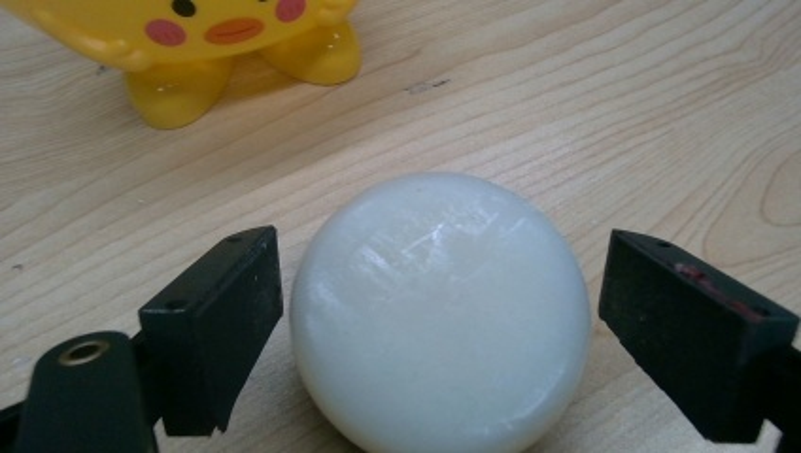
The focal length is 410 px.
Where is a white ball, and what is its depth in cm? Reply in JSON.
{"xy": [441, 306], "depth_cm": 8.3}
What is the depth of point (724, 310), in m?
0.062
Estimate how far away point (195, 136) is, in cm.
14.9
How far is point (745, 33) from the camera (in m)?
0.185
